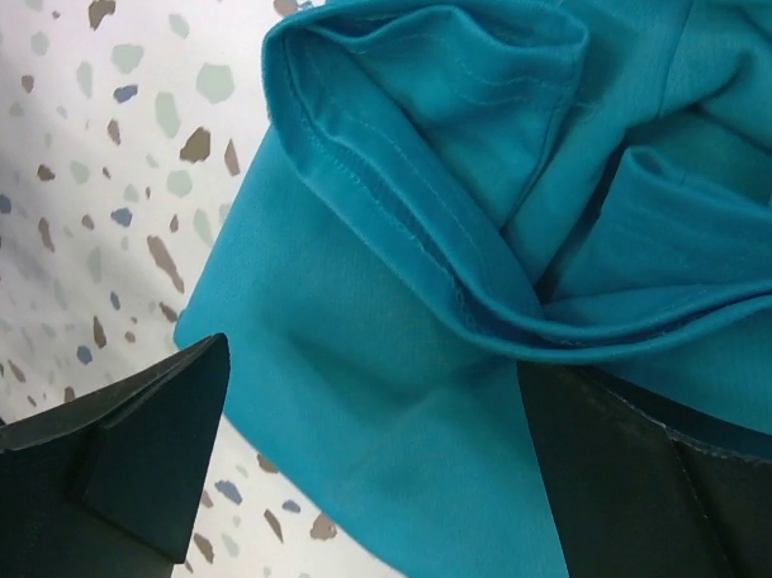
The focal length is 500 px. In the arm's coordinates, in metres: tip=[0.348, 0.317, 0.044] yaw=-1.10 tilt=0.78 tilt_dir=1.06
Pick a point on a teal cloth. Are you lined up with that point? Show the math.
Teal cloth: at (435, 228)
Where the gripper would land, going straight down: (377, 344)
Offset right in the picture ≈ 0.021 m
Offset up in the picture ≈ 0.037 m
Picture right, in the arm's axes = (cos(yaw), sin(yaw)) = (cos(-1.10), sin(-1.10)) = (0.454, -0.891)
Picture up, in the arm's axes = (-sin(yaw), cos(yaw)) = (0.891, 0.454)
Move = offset right × picture right + offset up × picture up = 0.021 × (0.454, -0.891) + 0.037 × (0.891, 0.454) = (0.043, -0.002) m
Target = tip + move = (0.348, 0.317) + (0.043, -0.002) = (0.391, 0.315) m
Distance to move = √(0.043² + (-0.002)²) = 0.043 m
Lined up (within 0.02 m)? 0.043 ≥ 0.02, so no
